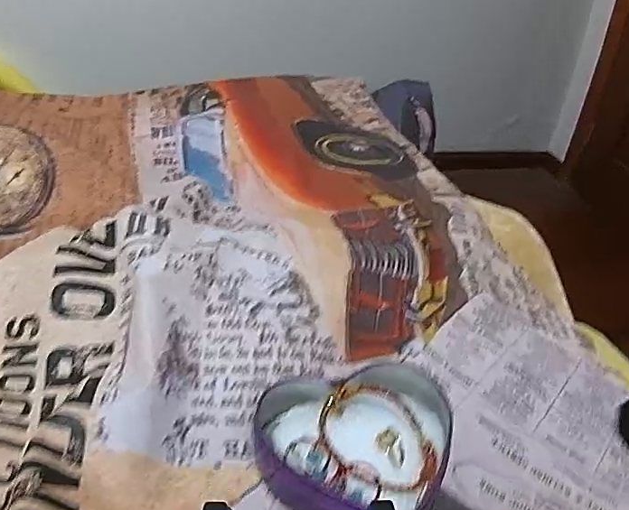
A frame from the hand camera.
Let me know the depth of the spot at (34, 84). Give it in cm.
118.7 cm
what's the real distance the spot at (560, 203) to the spot at (34, 84)
Give it in cm.
178.6 cm
Give me the depth of the spot at (603, 329). Give it in cm.
138.8 cm
